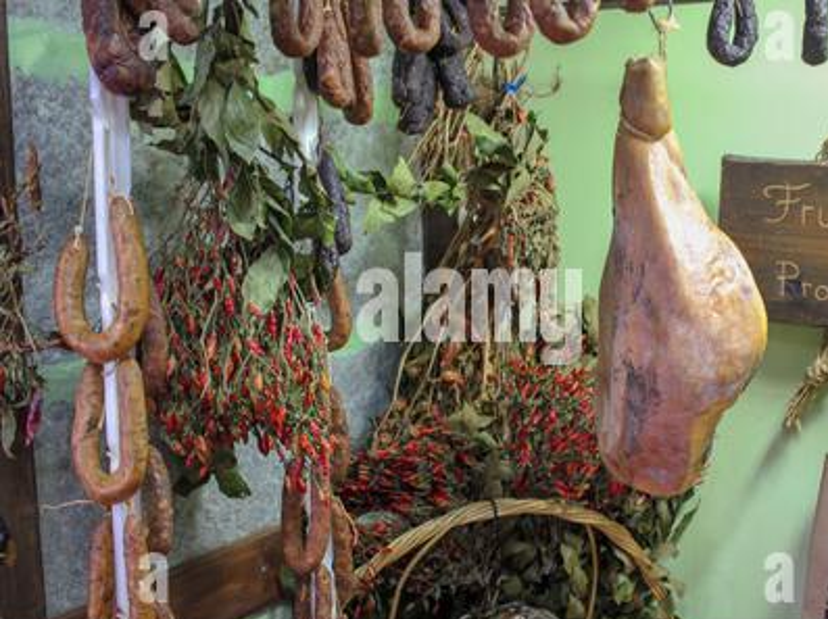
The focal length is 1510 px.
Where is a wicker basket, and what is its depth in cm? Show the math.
Location: (503, 511)
Opposite edges: (357, 570), (637, 545)
Size in the image = sqrt((637 - 357)^2 + (570 - 545)^2) = 281 px
True size: about 51.9 cm
Distance from the camera = focal length * true size / size in the image = 1510 * 51.9 / 281 = 278.9 cm
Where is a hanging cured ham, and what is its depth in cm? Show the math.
Location: (668, 305)
Opposite edges: (655, 59), (676, 492)
Size in the image = sqrt((676 - 655)^2 + (492 - 59)^2) = 434 px
True size: about 57.0 cm
Distance from the camera = focal length * true size / size in the image = 1510 * 57.0 / 434 = 198.3 cm
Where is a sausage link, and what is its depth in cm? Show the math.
Location: (126, 288)
Opposite edges: (90, 359), (126, 199)
Size in the image = sqrt((126 - 90)^2 + (359 - 199)^2) = 164 px
True size: about 22.3 cm
Distance from the camera = focal length * true size / size in the image = 1510 * 22.3 / 164 = 205.3 cm
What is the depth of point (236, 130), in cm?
209.9
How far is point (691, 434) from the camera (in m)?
1.994
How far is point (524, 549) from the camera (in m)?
3.025
